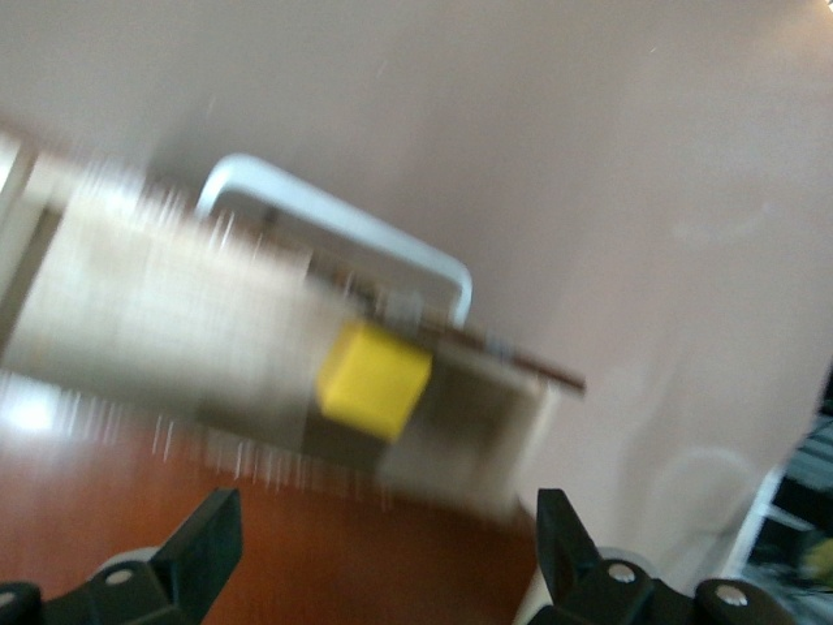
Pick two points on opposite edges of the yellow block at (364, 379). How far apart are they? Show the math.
True size ≈ 6.1 cm
Endpoints: (324, 360), (415, 404)
Size in pixels = √((415 − 324)² + (404 − 360)²) = 101 px
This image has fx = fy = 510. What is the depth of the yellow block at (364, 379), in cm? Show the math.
Depth = focal length × true size ÷ size in pixels = 510 × 6.1 ÷ 101 = 30.8 cm
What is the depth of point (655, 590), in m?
0.100
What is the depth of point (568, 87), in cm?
49.3
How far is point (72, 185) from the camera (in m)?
0.239
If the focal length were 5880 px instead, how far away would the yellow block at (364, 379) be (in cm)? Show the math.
Depth = focal length × true size ÷ size in pixels = 5880 × 6.1 ÷ 101 = 355.1 cm
